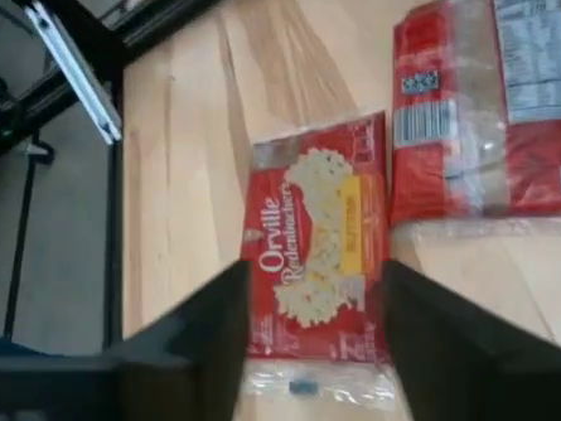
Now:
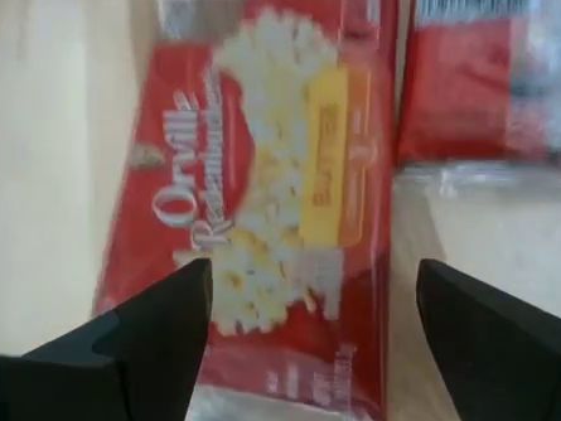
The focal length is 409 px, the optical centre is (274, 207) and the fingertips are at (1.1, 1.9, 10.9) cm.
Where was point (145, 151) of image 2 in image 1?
[252, 233]
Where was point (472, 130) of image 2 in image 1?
[427, 202]
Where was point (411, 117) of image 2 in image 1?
[396, 198]
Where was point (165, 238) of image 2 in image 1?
[267, 280]
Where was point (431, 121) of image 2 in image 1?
[406, 200]
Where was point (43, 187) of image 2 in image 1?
[191, 256]
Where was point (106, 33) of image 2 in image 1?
[220, 166]
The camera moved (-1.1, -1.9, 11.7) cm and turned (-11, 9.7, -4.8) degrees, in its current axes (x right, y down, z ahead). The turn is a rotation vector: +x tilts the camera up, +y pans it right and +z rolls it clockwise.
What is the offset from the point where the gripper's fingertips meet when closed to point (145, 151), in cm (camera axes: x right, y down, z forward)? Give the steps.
Same point in image 1: (252, 233)
Lens distortion: small
Without the rotation = (252, 233) rotated by (11, -9.7, 4.8) degrees = (182, 149)
Shift in x = 182 - 145 = 37 px
Pixels from centre = 182 - 274 = -92 px
Depth = (focal length * move right - pixels from centre * move ahead) / shift = (409 * (-1.1) - (-92) * 11.7) / 37 = (-449.9 - (-1076.4)) / 37 = 626.5 / 37 = 16.9 cm
Right of the camera = (x - centre x) * depth / focal length = (145 - 274) * 16.9 / 409 = -5.3 cm
Down from the camera = (y - centre y) * depth / focal length = (151 - 207) * 16.9 / 409 = -2.3 cm
From the fingertips = (right, down, depth) - fingertips = (-5.3, -2.3, 16.9) - (1.1, 1.9, 10.9) = (-6.4, -4.2, 6.0) cm
Is that point where the fingertips would close? no
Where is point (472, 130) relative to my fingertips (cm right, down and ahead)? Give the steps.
Same point in image 1: (427, 202)
Lens distortion: small
Without the rotation = (427, 202) rotated by (11, -9.7, 4.8) degrees = (357, 134)
Shift in x = 357 - 472 = -115 px
Pixels from centre = 357 - 274 = 83 px
Depth = (focal length * move right - pixels from centre * move ahead) / shift = (409 * (-1.1) - 83 * 11.7) / (-115) = (-449.9 - 971.1) / (-115) = -1421 / (-115) = 12.4 cm
Right of the camera = (x - centre x) * depth / focal length = (472 - 274) * 12.4 / 409 = 6.0 cm
Down from the camera = (y - centre y) * depth / focal length = (130 - 207) * 12.4 / 409 = -2.3 cm
From the fingertips = (right, down, depth) - fingertips = (6.0, -2.3, 12.4) - (1.1, 1.9, 10.9) = (4.9, -4.2, 1.5) cm
Is that point where the fingertips would close? no
